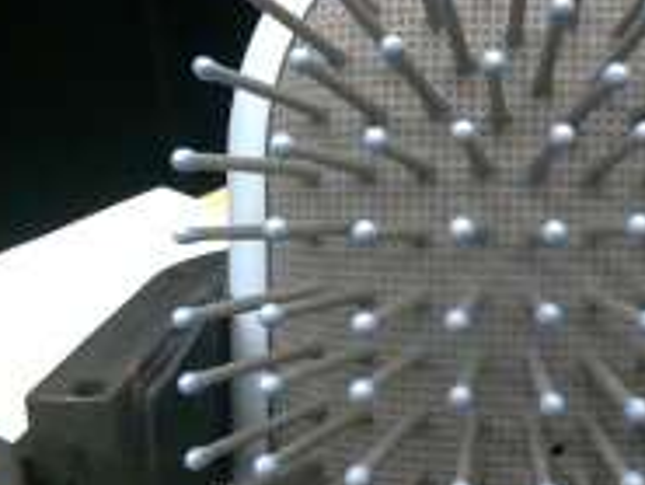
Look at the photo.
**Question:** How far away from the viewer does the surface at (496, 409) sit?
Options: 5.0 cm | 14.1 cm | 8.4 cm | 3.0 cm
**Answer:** 8.4 cm

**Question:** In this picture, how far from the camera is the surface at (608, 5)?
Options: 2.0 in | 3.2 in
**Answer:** 3.2 in

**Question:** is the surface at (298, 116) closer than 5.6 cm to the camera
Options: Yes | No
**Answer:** No

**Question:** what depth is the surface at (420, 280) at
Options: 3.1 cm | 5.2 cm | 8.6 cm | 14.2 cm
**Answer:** 8.6 cm

